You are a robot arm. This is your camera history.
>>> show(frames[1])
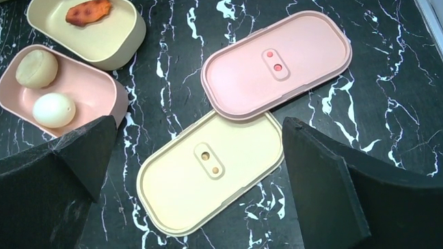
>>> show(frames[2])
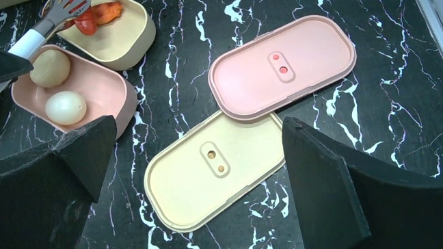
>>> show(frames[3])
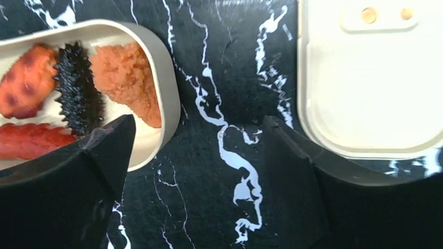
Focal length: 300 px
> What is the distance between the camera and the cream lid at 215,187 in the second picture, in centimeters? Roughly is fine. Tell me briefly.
That's 36 centimeters.
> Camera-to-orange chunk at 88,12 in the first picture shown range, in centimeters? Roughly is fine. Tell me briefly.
About 45 centimeters from the camera.
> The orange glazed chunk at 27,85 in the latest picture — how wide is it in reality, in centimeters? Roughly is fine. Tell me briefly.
I'd put it at 4 centimeters.
